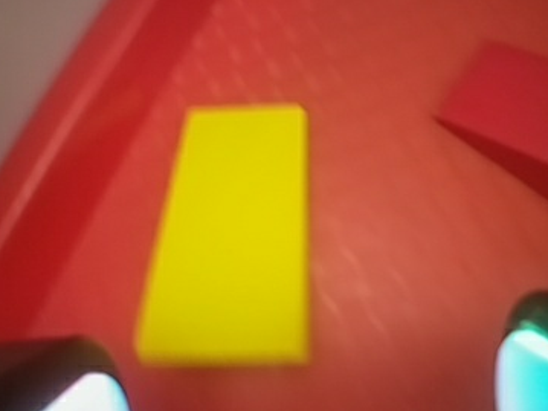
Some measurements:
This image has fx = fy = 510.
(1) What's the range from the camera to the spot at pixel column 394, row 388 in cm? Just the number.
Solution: 11.1
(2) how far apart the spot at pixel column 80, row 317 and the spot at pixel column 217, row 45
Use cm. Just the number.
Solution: 7.7
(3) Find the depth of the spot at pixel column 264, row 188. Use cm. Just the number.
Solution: 11.0
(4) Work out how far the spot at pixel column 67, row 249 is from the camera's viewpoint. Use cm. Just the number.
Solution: 12.3
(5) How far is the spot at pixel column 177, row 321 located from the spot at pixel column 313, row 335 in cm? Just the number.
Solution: 3.4
